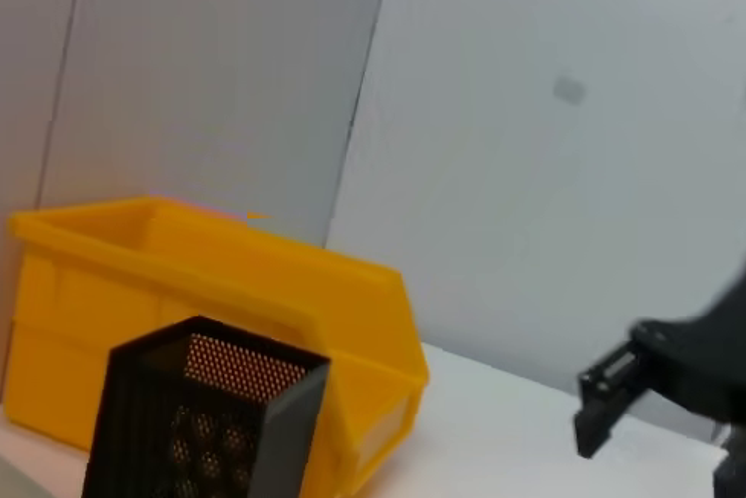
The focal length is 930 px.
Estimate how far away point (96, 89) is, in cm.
54.8
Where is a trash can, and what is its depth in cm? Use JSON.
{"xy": [215, 301], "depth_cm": 46.9}
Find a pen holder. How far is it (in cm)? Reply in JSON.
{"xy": [200, 454], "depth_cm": 37.0}
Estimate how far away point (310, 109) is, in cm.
80.7
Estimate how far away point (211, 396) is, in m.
0.366
